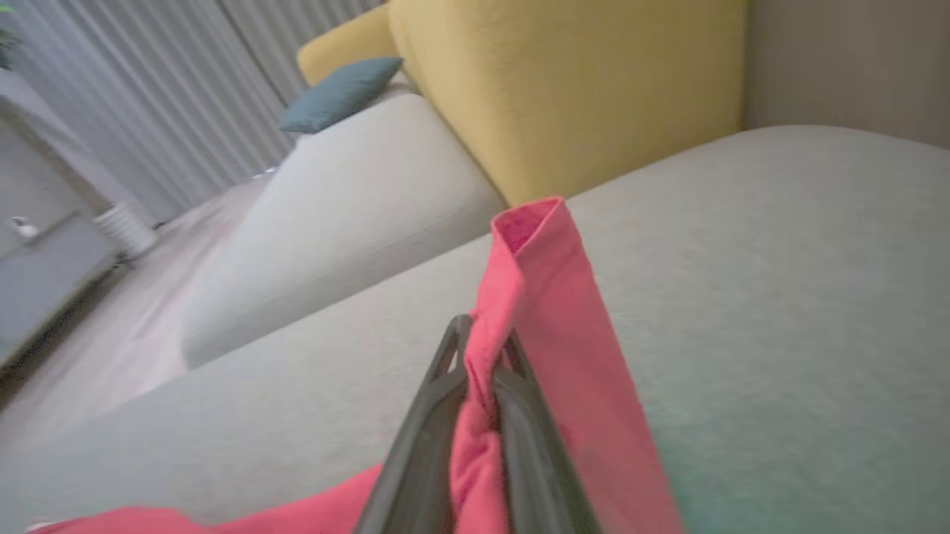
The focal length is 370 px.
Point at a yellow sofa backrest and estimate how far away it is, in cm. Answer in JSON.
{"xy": [575, 86], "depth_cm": 38.5}
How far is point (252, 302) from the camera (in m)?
0.529
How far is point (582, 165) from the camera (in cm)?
44.1
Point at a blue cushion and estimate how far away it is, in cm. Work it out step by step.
Pixel: (347, 90)
Endpoints: (291, 131), (392, 57)
Apparent size = √((392 - 291)² + (131 - 57)²) = 125 px
Actual size ≈ 51.0 cm
Distance from the camera = focal length × actual size / apparent size = 370 × 51.0 / 125 = 151.0 cm
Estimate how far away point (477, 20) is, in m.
0.361
